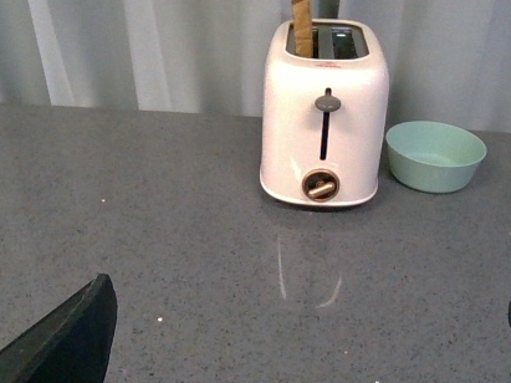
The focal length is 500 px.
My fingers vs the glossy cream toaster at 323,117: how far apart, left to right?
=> right by 4.9 centimeters
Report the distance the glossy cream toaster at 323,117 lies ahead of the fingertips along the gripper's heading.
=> 37.3 centimeters
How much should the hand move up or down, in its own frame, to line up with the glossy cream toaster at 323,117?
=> down by 10.9 centimeters
